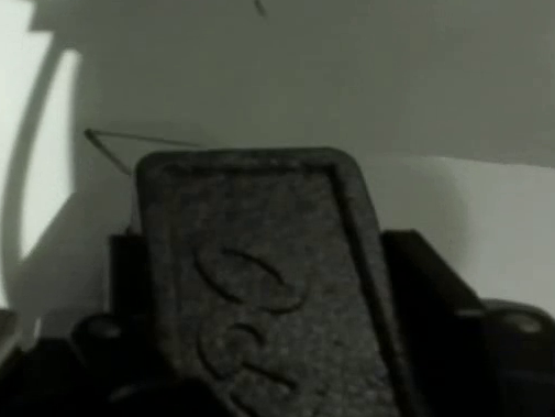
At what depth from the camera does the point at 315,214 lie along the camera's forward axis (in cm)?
17.0

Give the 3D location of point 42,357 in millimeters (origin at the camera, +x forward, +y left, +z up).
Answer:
(119, 36, -23)

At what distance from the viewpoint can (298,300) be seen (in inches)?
6.18

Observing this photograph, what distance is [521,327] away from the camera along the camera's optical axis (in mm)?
133

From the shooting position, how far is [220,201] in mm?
167

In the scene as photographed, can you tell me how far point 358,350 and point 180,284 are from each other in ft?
0.11

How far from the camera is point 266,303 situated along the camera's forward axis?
15.6 centimetres

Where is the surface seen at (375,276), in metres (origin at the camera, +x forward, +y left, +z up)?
(0.160, -0.018, -0.013)

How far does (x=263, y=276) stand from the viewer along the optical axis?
0.522ft

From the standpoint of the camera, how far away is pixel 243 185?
17.1 cm

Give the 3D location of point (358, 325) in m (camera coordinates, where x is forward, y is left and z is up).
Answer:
(0.155, -0.015, -0.022)

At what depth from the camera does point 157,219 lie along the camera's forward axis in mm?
162

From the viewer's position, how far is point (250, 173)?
0.17 meters
